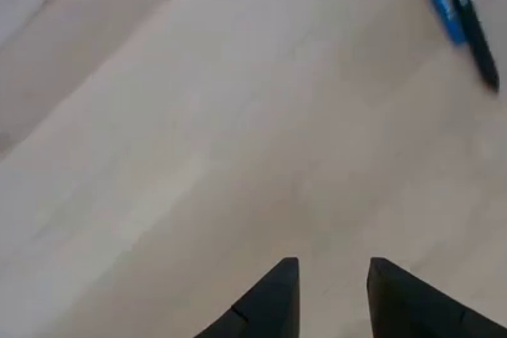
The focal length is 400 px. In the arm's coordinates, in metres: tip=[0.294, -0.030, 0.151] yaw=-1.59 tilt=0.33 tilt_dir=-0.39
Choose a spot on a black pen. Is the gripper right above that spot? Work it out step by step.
Black pen: pixel (487, 68)
Where the gripper would land: (281, 229)
Error right in the image ≈ 0.137 m
Error up in the image ≈ 0.106 m
Image right, in the arm's axes = (cos(yaw), sin(yaw)) = (cos(-1.59), sin(-1.59)) = (-0.019, -1.000)
Image up, in the arm's axes = (-sin(yaw), cos(yaw)) = (1.000, -0.019)
Move = error right · image right + error up · image up = 0.137 · (-0.019, -1.000) + 0.106 · (1.000, -0.019) = (0.103, -0.139) m
New position = tip + move = (0.294, -0.030) + (0.103, -0.139) = (0.397, -0.169) m
Length of the move = √(0.103² + (-0.139)²) = 0.173 m
Lined up (within 0.02 m)? 0.173 ≥ 0.02, so no
